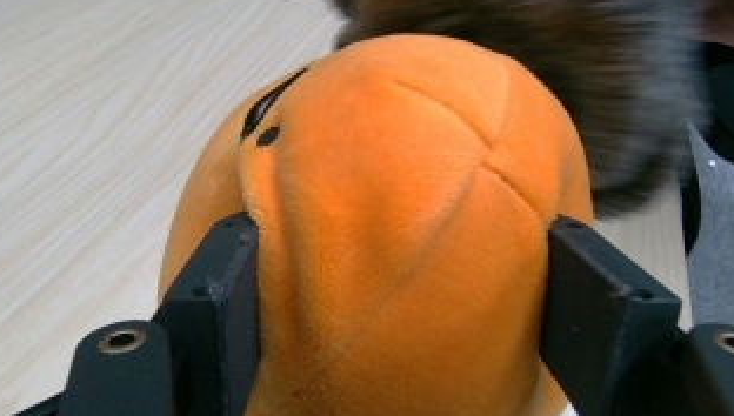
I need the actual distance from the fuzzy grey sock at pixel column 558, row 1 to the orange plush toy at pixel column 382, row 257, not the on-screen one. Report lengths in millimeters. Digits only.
94
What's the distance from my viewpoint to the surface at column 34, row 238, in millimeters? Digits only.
255
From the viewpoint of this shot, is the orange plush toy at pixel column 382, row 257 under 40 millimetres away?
no
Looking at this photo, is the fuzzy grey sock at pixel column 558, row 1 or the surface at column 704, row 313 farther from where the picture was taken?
surface at column 704, row 313
